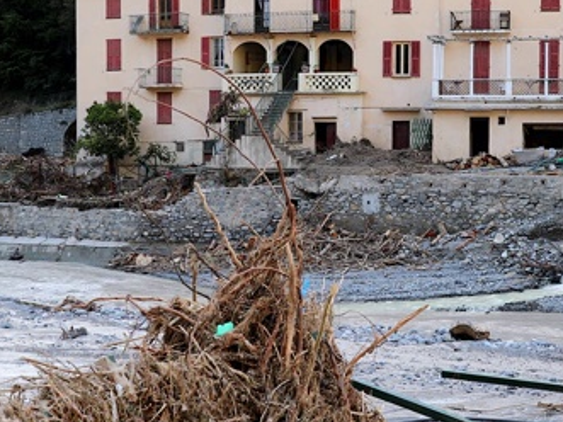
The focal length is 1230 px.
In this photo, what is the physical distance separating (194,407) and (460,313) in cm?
1889

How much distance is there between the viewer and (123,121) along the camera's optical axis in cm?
3768

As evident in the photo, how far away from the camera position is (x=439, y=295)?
24.9 m

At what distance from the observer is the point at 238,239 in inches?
1283

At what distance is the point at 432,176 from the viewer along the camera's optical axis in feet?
106

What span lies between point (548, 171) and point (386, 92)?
31.2ft

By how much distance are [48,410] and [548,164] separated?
31.8 m

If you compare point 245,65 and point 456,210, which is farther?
point 245,65

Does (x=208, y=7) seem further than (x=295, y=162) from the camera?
Yes

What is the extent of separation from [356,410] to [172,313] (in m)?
0.93

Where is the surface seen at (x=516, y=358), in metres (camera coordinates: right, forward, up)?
(3.22, 16.75, -2.02)

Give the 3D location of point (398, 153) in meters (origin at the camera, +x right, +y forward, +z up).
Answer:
(3.70, 38.71, 1.80)

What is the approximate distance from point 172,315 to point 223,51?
39.8 m

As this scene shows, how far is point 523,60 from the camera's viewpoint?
39.4 metres

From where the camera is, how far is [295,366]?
15.3ft

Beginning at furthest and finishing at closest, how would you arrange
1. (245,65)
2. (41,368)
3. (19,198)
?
(245,65)
(19,198)
(41,368)

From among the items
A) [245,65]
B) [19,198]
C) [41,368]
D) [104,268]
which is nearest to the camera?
[41,368]

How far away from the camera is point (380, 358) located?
54.0 feet

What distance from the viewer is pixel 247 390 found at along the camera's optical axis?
4.54 m

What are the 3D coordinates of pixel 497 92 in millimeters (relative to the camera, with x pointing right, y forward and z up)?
(6805, 38701, 3721)

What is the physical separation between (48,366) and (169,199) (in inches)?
1212

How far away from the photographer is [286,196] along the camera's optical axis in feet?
15.9
